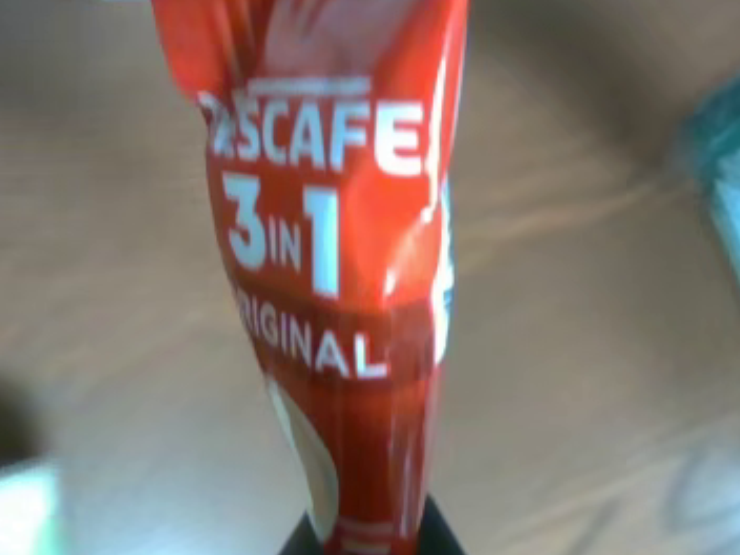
**What is the distance between the camera and the sachet at [339, 289]?
A. 131 millimetres
B. 186 millimetres
C. 92 millimetres
D. 65 millimetres**
D.

**How far away does point [484, 204] sit from the point where this was shot?
A. 216 millimetres
B. 1844 millimetres
C. 902 millimetres
D. 441 millimetres**
D.

**Which is farther away in this picture, point [3, 291] or point [312, 423]?
A. point [3, 291]
B. point [312, 423]**
A.

